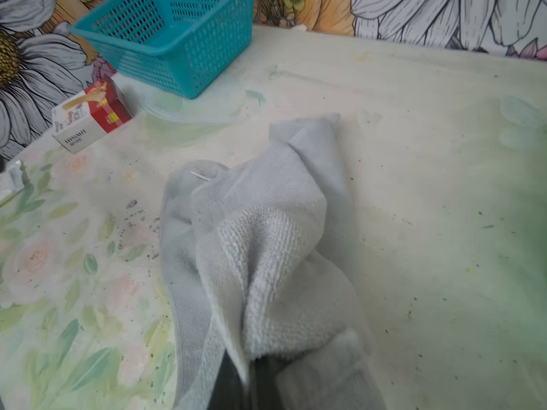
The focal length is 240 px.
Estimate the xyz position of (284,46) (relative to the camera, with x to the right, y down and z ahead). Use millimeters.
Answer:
(17, -288, 480)

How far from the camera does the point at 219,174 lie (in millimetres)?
308

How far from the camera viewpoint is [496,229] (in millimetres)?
254

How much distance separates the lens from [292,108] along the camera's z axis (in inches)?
15.19

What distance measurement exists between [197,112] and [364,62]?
29.0cm

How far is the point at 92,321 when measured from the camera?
25.1cm

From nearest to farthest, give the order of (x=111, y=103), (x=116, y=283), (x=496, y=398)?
(x=496, y=398)
(x=116, y=283)
(x=111, y=103)

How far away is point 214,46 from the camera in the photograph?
1.366 feet

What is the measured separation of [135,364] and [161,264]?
0.10m

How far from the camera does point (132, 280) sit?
0.27m

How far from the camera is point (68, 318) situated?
10.06 inches

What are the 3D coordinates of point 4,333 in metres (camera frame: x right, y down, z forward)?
(-0.347, 0.155, 0.255)

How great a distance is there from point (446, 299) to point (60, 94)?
79.1 cm

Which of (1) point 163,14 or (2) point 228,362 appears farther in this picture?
(1) point 163,14

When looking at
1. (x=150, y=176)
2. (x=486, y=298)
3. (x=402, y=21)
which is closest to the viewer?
(x=486, y=298)

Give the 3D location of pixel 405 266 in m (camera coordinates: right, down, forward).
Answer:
(0.126, 0.057, 0.245)

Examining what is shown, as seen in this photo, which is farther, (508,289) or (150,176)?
(150,176)

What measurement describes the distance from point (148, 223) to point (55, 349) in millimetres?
172

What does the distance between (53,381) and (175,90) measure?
443mm

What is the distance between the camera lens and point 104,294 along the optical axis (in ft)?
0.87

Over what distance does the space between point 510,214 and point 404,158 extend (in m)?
0.11

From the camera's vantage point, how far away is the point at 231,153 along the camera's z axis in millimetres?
356

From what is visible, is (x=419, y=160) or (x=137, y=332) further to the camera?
(x=419, y=160)
